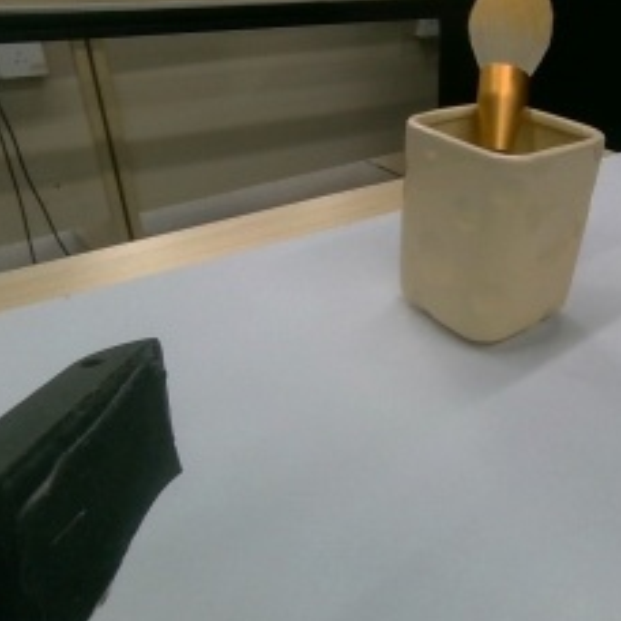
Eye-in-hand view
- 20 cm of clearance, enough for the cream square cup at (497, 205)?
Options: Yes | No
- Yes
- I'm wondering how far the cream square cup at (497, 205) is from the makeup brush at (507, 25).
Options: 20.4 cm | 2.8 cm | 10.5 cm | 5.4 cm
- 10.5 cm
